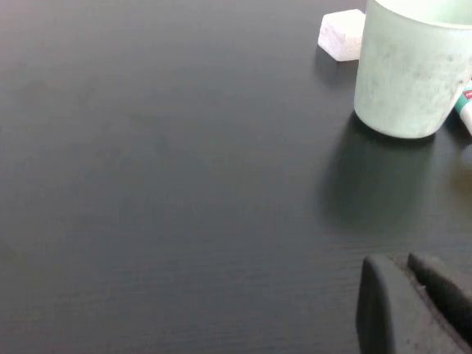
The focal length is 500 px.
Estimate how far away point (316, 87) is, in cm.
37.8
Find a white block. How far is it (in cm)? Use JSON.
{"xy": [342, 27], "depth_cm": 40.3}
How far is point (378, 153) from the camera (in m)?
0.317
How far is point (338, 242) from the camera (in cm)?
25.6
